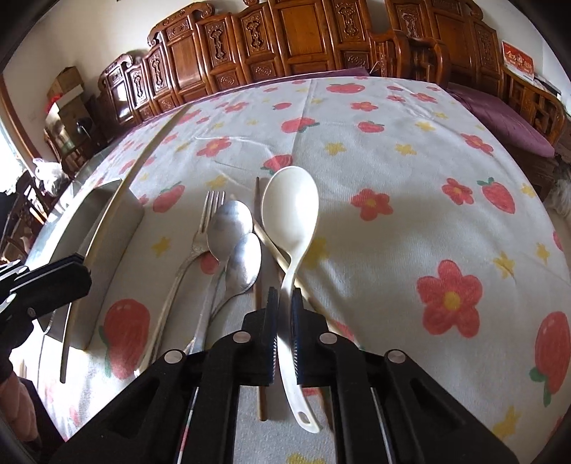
In camera coordinates, the surface at (329, 360) has a depth of 7.1 centimeters.
In this image, the depth of the surface at (383, 167) is roughly 19.4 centimeters.
The depth at the surface at (243, 71) is 92.6 centimeters.
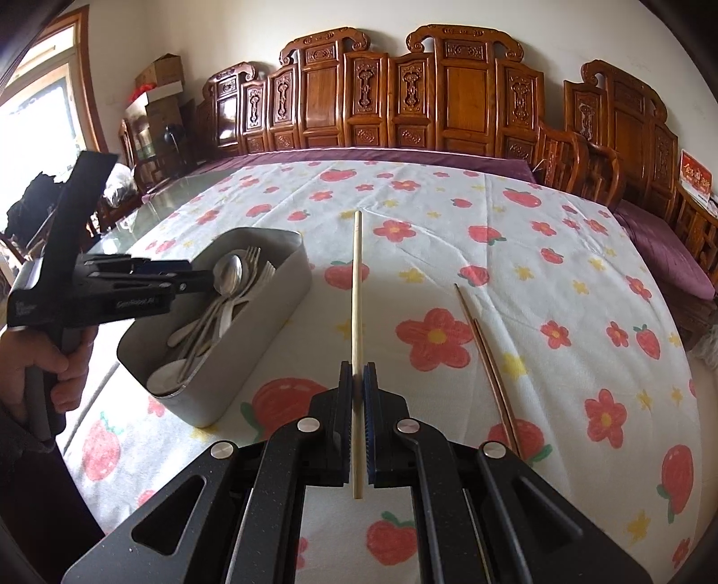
In camera coordinates, the surface at (331, 424) has a depth of 8.4 centimeters.
In this image, the depth of the surface at (203, 340) is roughly 24.8 centimeters.
The depth at the surface at (231, 428) is 18.8 centimeters.
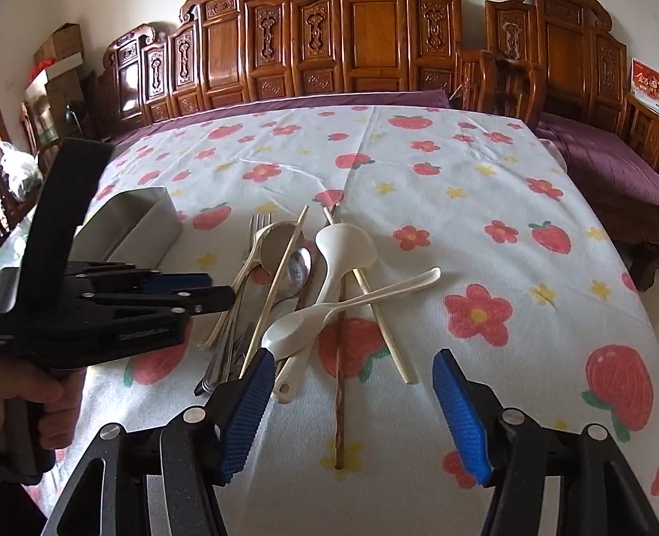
In camera coordinates, the surface at (152, 55) has a depth of 119.3 centimeters.
In this image, the depth of the surface at (126, 79) is roughly 129.3 centimeters.
The depth at the surface at (191, 359) is 21.5 centimeters.
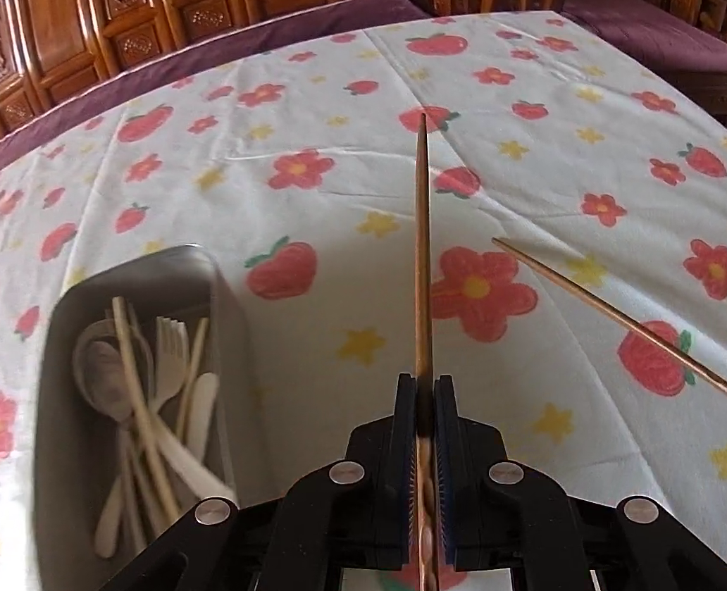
In camera coordinates, the surface at (384, 330) has a depth of 24.7 centimeters.
In this image, the depth of the surface at (680, 412) is roughly 18.5 centimeters.
The depth at the surface at (169, 39) is 97.6 centimeters.
